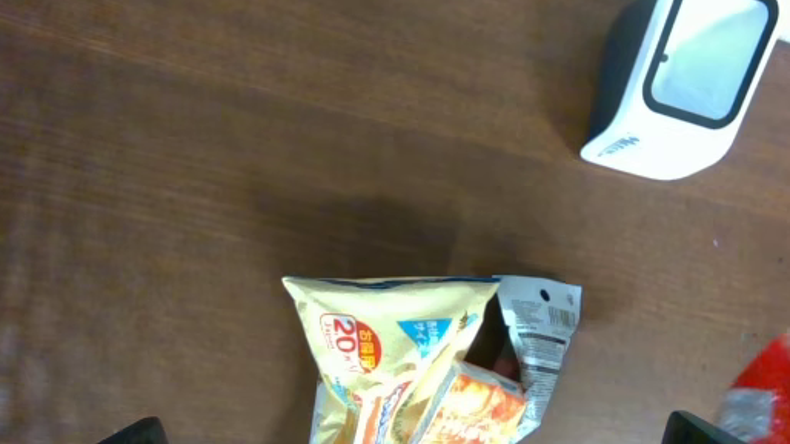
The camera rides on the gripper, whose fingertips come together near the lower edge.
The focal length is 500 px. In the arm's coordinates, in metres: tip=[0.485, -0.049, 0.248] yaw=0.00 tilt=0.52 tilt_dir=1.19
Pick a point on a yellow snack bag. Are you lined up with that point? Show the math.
Yellow snack bag: pixel (389, 328)
Going straight down, the gripper lands at: (347, 335)
Gap right in the picture ≈ 0.024 m
Gap up in the picture ≈ 0.004 m
Picture right, in the arm's axes = (cos(yaw), sin(yaw)) = (cos(0.00), sin(0.00)) = (1.000, 0.000)
Picture up, in the arm's axes = (-sin(yaw), cos(yaw)) = (0.000, 1.000)
Move = gap right × picture right + gap up × picture up = 0.024 × (1.000, 0.000) + 0.004 × (0.000, 1.000) = (0.024, 0.004) m
Target = tip + move = (0.485, -0.049) + (0.024, 0.004) = (0.509, -0.045) m
Distance to move = √(0.024² + 0.004²) = 0.024 m
Lined up (within 0.02 m)? 0.024 ≥ 0.02, so no
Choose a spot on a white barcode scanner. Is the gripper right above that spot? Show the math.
White barcode scanner: pixel (692, 36)
Going straight down, the gripper lands at: (347, 335)
Gap right in the picture ≈ 0.214 m
Gap up in the picture ≈ 0.187 m
Picture right, in the arm's axes = (cos(yaw), sin(yaw)) = (cos(0.00), sin(0.00)) = (1.000, 0.000)
Picture up, in the arm's axes = (-sin(yaw), cos(yaw)) = (0.000, 1.000)
Move = gap right × picture right + gap up × picture up = 0.214 × (1.000, 0.000) + 0.187 × (0.000, 1.000) = (0.214, 0.187) m
Target = tip + move = (0.485, -0.049) + (0.214, 0.187) = (0.699, 0.138) m
Distance to move = √(0.214² + 0.187²) = 0.284 m
Lined up (within 0.02 m)? 0.284 ≥ 0.02, so no
